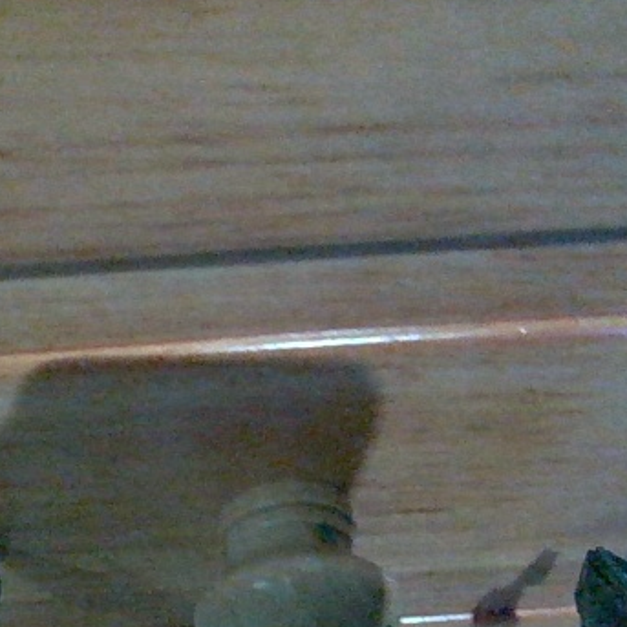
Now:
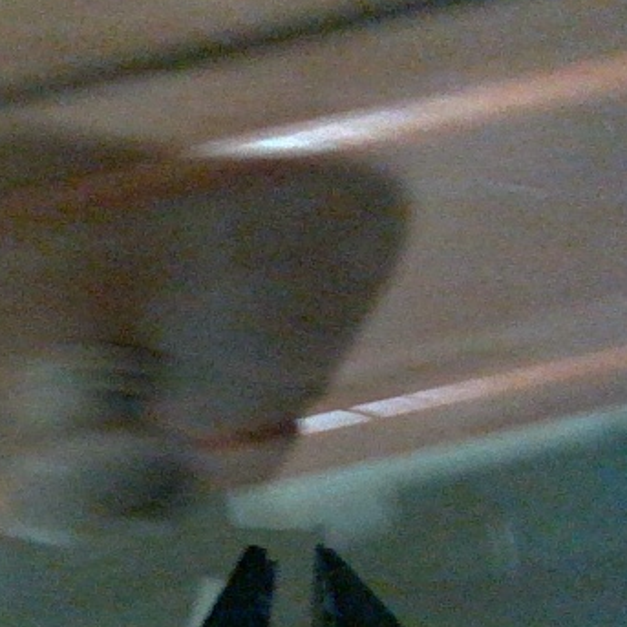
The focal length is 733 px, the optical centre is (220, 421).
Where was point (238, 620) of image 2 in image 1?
on the gripper
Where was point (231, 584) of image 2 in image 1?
on the gripper
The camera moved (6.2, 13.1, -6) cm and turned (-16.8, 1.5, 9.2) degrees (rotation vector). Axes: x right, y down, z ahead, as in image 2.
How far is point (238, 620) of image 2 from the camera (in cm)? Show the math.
In image 1: it moves with the camera, so can't triangulate
Depth by eye: about 8.2 cm
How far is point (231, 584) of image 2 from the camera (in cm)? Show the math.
In image 1: it moves with the camera, so can't triangulate
Depth by eye: about 8.7 cm
